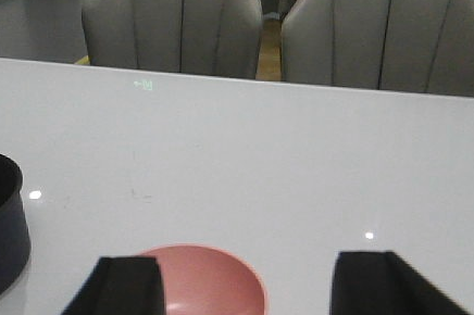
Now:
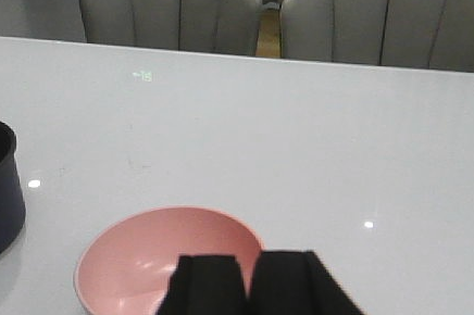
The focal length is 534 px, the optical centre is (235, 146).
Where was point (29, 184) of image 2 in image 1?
[34, 216]
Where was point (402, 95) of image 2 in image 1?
[401, 120]
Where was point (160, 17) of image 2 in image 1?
[161, 35]
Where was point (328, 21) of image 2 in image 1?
[328, 40]
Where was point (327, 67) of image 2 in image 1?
[327, 91]
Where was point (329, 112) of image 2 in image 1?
[329, 139]
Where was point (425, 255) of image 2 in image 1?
hidden
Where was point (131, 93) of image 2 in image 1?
[133, 119]
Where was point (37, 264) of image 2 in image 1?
[42, 301]
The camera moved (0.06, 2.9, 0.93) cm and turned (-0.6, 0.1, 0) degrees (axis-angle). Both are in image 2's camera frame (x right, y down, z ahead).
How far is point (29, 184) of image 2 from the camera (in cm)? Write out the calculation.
Match in image 1: (34, 216)
Lens distortion: small
With the camera's turn undone = (34, 216) rotated by (0.6, -0.1, 0) degrees = (33, 210)
Disparity in y = 210 − 184 = 26 px
Pixels from centre = 210 − 146 = 64 px
Depth = (focal length × move down − pixels from centre × move ahead) / disparity = (534 × 2.9 − 64 × 0.93) / 26 = (1548.6 − 59.52) / 26 = 1489.08 / 26 = 57.3 cm
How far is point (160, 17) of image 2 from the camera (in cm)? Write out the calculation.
Match in image 1: (161, 35)
Lens distortion: small
With the camera's turn undone = (161, 35) rotated by (0.6, -0.1, 0) degrees = (160, 29)
Disparity in y = 29 − 17 = 12 px
Pixels from centre = 29 − 146 = -117 px
Depth = (focal length × move down − pixels from centre × move ahead) / disparity = (534 × 2.9 − (-117) × 0.93) / 12 = (1548.6 − (-108.81)) / 12 = 1657.41 / 12 = 138.1 cm
